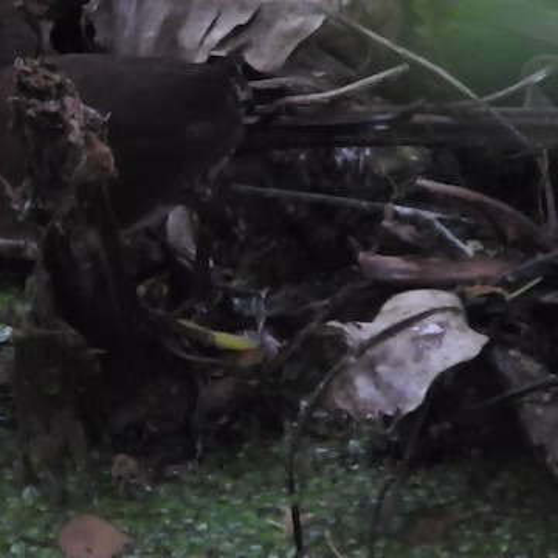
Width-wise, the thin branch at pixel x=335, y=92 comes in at 0.2 inches.
